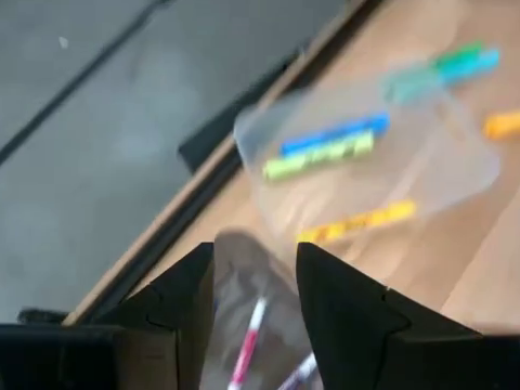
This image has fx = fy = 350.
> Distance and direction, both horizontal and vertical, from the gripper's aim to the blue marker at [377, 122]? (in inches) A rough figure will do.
Jog 6 inches right and 0 inches up.
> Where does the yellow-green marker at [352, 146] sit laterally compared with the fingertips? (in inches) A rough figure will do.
Estimate: 5 inches right.
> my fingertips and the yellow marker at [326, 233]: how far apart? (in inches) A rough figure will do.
The yellow marker at [326, 233] is 10 inches away.
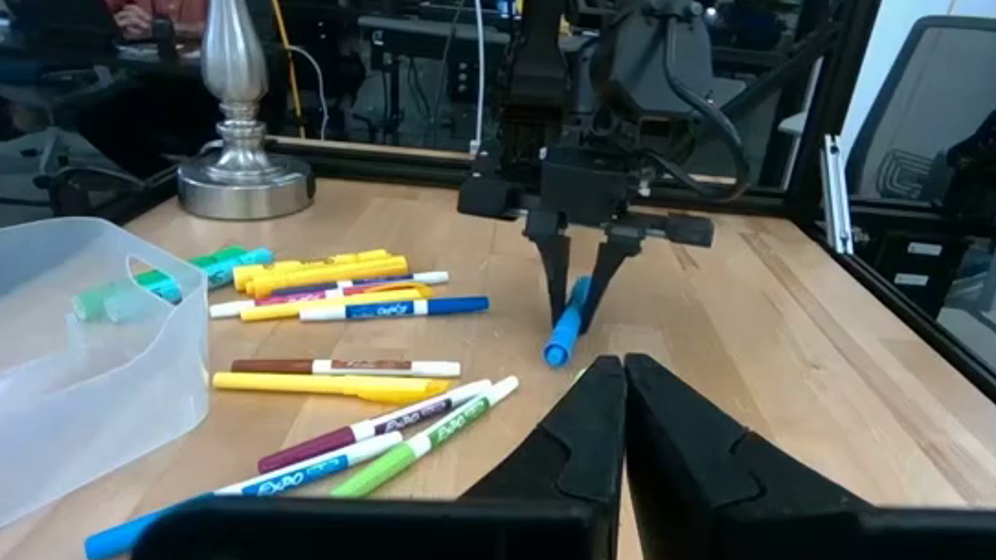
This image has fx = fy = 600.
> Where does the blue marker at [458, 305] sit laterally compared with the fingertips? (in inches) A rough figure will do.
Estimate: 3 inches left.
